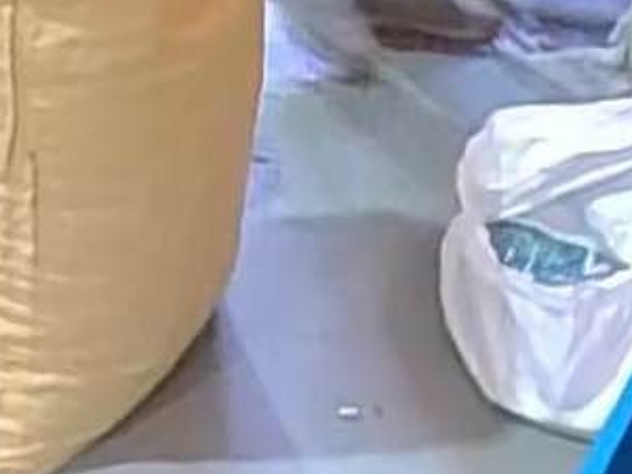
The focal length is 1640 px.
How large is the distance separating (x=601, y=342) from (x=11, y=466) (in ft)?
2.062

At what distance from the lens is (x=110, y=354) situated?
5.158 ft

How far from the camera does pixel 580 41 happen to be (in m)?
2.492

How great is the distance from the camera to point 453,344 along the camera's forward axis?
6.128 ft

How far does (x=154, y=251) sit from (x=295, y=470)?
337mm

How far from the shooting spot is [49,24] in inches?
54.74

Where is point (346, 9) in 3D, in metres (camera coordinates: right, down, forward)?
(0.044, -0.326, 2.368)

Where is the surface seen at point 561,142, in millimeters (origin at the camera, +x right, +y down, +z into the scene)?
(296, -114, 1973)

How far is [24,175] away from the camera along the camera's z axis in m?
1.479

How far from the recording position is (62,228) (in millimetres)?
1494

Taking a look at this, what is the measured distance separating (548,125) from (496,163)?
0.283 feet

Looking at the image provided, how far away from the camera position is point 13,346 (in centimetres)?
160.7

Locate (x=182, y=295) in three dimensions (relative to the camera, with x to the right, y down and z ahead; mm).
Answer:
(-125, 55, 1539)

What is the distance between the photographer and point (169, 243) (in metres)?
1.499

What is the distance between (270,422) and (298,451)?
4.3cm

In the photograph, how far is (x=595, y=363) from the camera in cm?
174.9

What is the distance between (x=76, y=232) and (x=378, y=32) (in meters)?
0.909

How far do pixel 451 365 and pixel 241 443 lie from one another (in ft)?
0.902
